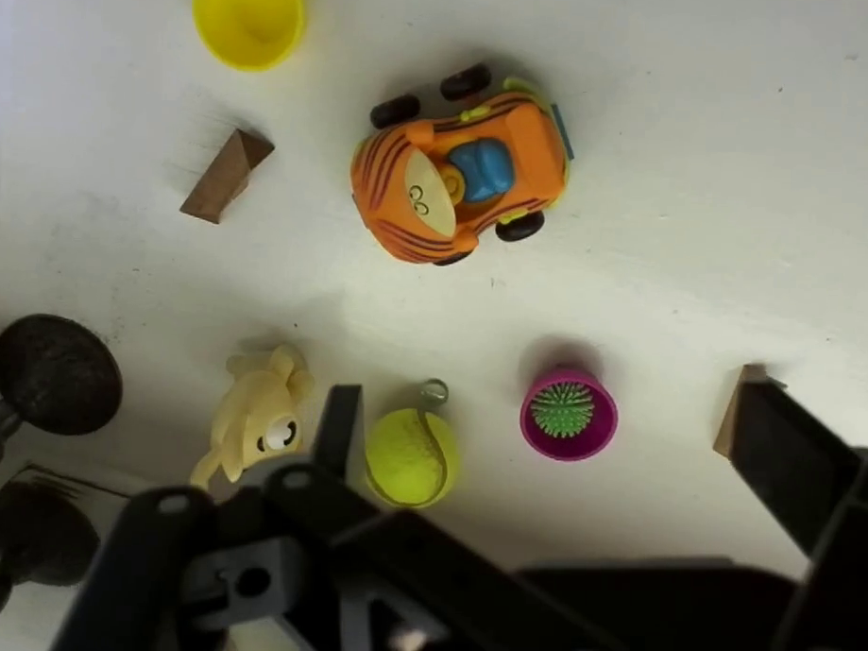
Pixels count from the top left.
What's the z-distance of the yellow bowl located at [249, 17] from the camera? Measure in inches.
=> 15.2
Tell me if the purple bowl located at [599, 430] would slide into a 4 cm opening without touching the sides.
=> no
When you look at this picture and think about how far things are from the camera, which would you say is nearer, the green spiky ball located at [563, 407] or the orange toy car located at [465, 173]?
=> orange toy car
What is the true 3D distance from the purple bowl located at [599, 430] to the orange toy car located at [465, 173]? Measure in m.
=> 0.189
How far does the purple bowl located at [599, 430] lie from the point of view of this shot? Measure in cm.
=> 43.8
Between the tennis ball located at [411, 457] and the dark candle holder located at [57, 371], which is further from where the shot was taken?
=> dark candle holder
